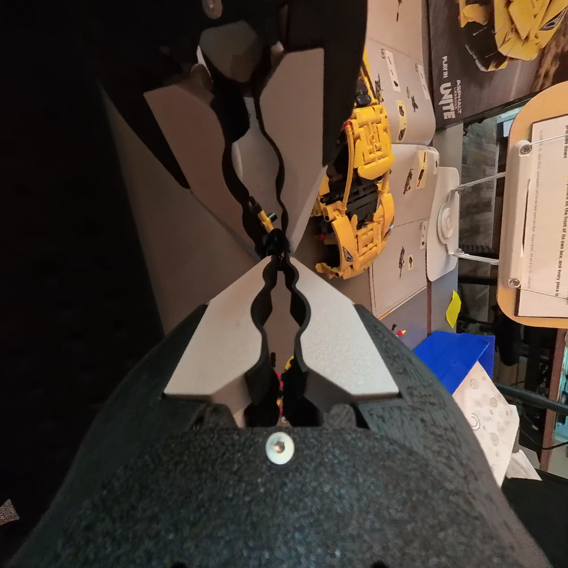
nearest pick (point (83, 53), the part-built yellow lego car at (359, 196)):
Point (83, 53).
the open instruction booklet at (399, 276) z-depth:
42.2 cm.
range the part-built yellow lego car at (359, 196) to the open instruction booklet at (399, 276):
21.4 cm.
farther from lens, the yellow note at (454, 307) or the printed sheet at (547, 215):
The yellow note.
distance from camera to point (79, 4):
7.1 cm.
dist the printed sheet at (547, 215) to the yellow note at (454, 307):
31.3 cm.
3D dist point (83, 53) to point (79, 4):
10.4 cm.
